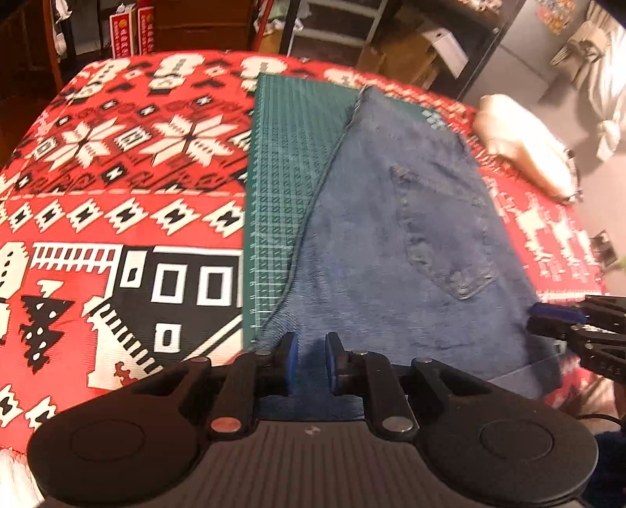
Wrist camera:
pixel <72, 175> depth value = 0.202 metres
depth of pixel <360, 367> = 0.099 metres
pixel <276, 148> camera range = 0.267 metres
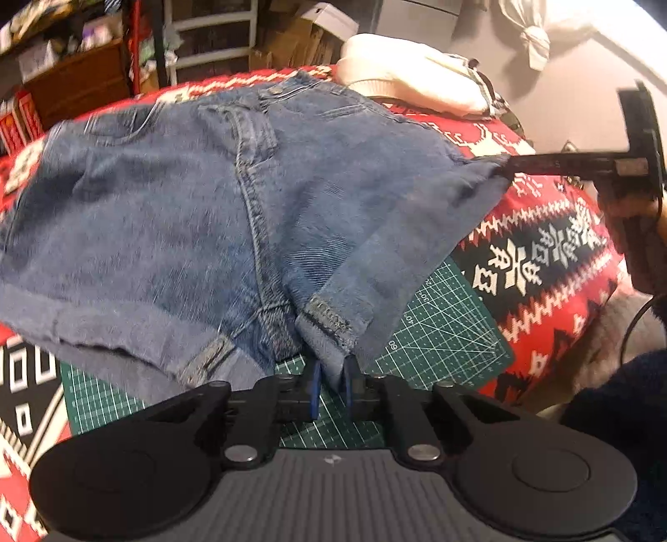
pixel <445, 346> depth value = 0.197 metres
depth of pixel <553, 489> = 0.039 metres
pixel <304, 28> camera range = 1.028 metres
